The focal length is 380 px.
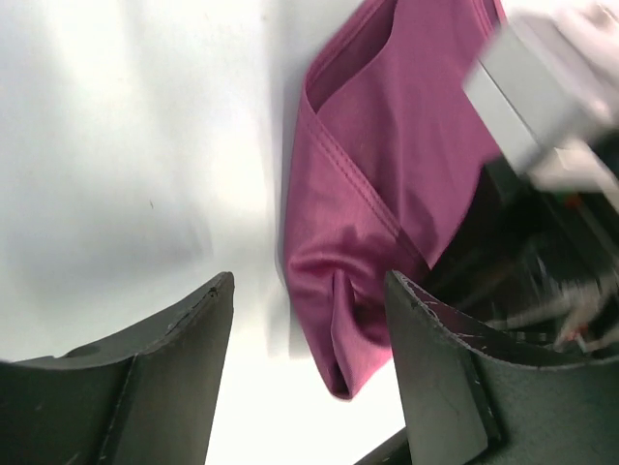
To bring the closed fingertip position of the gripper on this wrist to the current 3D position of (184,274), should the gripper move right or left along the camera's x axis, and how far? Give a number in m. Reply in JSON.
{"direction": "left", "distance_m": 0.048}

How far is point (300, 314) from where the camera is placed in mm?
184

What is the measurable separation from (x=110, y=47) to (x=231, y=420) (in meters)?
0.16

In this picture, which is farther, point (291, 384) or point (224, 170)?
point (291, 384)

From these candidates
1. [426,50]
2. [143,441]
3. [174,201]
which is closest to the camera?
[143,441]

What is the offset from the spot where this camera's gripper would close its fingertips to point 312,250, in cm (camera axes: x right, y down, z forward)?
(0.5, -0.8, 2.7)

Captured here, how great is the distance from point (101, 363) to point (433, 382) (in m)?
0.07

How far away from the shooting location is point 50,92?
12.2 cm

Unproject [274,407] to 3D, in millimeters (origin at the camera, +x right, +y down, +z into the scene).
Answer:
(-16, 86, 182)

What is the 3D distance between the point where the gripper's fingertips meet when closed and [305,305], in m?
0.04

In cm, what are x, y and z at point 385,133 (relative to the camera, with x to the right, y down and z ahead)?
(4.1, -5.0, 19.8)

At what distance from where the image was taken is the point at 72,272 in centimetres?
13.1

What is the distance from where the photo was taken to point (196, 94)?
0.492 ft

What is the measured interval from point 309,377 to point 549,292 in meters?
0.12

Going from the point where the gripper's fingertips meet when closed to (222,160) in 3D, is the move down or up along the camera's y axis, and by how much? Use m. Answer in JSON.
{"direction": "up", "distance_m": 0.046}

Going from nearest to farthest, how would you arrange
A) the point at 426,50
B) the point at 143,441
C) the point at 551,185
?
the point at 143,441 → the point at 551,185 → the point at 426,50

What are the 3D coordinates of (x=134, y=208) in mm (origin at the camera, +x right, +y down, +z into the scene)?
(-63, -7, 141)

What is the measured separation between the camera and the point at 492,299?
15.9 centimetres

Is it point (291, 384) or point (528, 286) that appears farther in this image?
point (291, 384)

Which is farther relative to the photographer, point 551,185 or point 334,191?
point 334,191

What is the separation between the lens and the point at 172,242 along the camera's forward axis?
15.0 cm

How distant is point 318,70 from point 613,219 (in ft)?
0.41

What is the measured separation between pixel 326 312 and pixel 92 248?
10.4 cm

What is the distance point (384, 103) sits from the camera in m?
0.20

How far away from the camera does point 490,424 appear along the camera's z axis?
63 mm

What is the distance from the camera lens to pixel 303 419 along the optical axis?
0.19m
